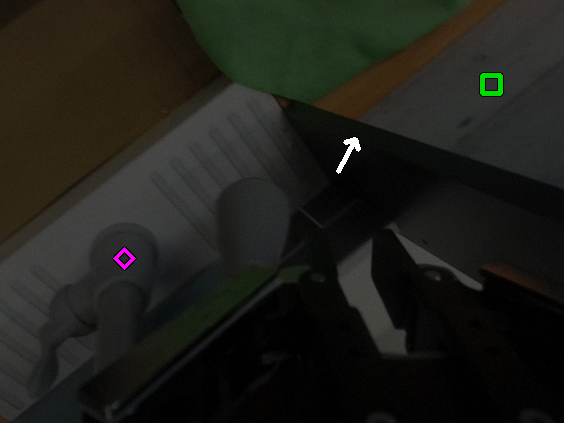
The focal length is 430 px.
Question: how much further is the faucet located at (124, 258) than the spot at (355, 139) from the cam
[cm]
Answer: 4.6 centimeters.

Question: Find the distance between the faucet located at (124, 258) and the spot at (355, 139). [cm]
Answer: 17.2 centimeters.

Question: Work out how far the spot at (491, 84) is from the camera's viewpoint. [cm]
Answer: 27.8 centimeters.

